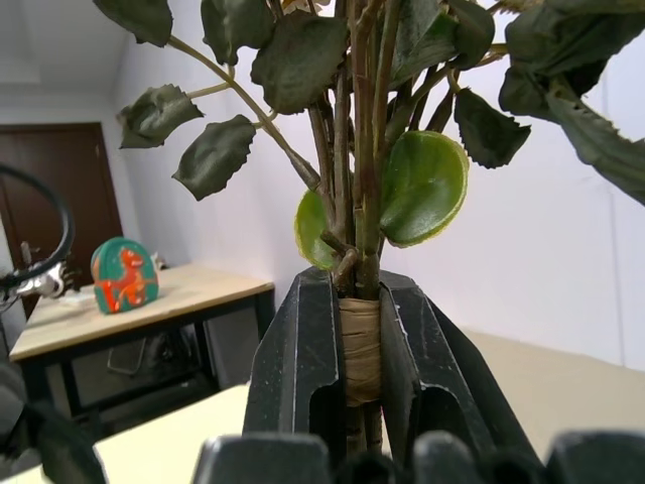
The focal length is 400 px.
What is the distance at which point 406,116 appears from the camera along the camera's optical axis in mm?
92

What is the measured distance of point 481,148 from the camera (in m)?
0.102

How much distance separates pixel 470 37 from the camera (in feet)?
0.280

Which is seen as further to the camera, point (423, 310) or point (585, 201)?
point (585, 201)

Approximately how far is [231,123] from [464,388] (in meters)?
0.092

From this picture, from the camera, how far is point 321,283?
8.4 centimetres

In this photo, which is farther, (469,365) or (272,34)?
(272,34)

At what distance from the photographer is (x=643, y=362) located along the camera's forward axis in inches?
19.77

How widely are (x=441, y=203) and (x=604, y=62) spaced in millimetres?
46

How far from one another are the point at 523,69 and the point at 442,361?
0.070 metres

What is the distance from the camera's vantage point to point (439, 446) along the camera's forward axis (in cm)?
4.8

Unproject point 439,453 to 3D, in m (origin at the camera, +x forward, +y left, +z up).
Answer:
(0.047, -0.015, -0.025)

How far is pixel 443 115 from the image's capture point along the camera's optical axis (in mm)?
107

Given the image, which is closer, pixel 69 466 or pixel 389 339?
pixel 389 339

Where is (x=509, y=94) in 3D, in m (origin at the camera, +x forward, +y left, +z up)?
(0.096, -0.047, 0.036)

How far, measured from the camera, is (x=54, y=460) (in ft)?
0.565

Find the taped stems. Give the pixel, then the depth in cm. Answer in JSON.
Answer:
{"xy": [360, 348], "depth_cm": 8.1}
